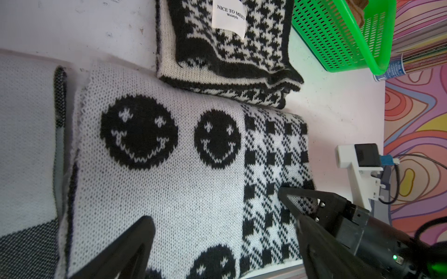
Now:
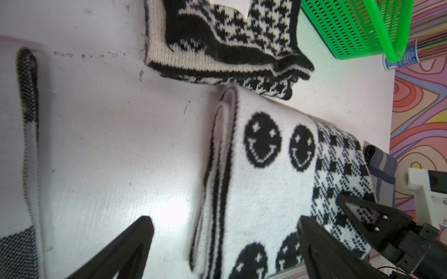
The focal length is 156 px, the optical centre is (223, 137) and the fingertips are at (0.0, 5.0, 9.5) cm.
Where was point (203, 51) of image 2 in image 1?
[207, 67]
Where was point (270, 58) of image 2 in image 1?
[264, 73]
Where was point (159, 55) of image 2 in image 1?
[169, 70]
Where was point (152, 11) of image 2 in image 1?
[164, 34]
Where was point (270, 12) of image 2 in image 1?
[264, 33]
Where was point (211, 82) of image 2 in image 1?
[213, 93]
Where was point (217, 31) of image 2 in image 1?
[218, 50]
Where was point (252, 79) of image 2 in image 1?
[248, 90]
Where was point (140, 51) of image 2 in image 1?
[151, 66]
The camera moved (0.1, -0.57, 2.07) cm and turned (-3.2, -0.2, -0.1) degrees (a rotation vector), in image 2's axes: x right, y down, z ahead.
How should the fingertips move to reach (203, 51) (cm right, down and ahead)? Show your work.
Match in image 1: (207, 67)
Lens distortion: small
Corrected for the turn = (207, 67) rotated by (3.2, 0.2, 0.1) degrees = (207, 56)
Disparity in y = 56 − 51 = 5 px, too small to triangulate
Estimated depth ≈ 14.8 cm
Right of the camera ≈ -1.9 cm
Down from the camera ≈ -7.6 cm
From the fingertips = (right, down, depth) − fingertips = (-1.9, -7.6, 14.8) − (0.0, 5.0, 9.5) = (-1.9, -12.6, 5.3) cm
Would closing now pinch that exact spot? no
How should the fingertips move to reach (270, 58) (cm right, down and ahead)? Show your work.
Match in image 1: (264, 73)
Lens distortion: small
Corrected for the turn = (264, 73) rotated by (3.2, 0.2, 0.1) degrees = (266, 63)
Disparity in y = 63 − 58 = 5 px, too small to triangulate
Estimated depth ≈ 17.9 cm
Right of the camera ≈ 5.4 cm
Down from the camera ≈ -8.4 cm
From the fingertips = (right, down, depth) − fingertips = (5.4, -8.4, 17.9) − (0.0, 5.0, 9.5) = (5.4, -13.4, 8.4) cm
Would closing now pinch that exact spot? no
